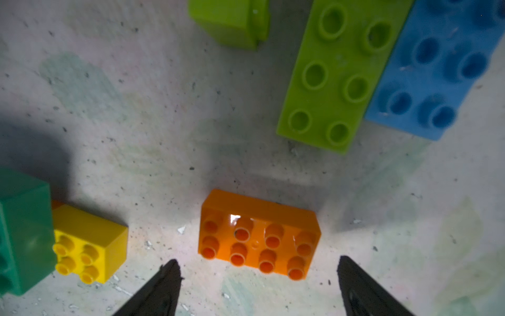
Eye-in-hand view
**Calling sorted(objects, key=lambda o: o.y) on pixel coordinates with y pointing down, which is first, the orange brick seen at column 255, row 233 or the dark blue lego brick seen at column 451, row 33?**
the dark blue lego brick

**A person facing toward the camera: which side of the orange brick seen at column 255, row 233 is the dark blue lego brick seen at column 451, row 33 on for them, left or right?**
left

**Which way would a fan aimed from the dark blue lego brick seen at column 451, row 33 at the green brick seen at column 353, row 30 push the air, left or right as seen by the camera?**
left

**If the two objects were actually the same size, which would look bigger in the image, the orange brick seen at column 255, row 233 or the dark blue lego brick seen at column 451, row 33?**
the dark blue lego brick

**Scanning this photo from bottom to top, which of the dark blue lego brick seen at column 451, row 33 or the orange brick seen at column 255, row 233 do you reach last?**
the dark blue lego brick

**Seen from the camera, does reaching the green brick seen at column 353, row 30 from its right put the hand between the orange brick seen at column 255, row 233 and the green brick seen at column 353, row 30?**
no

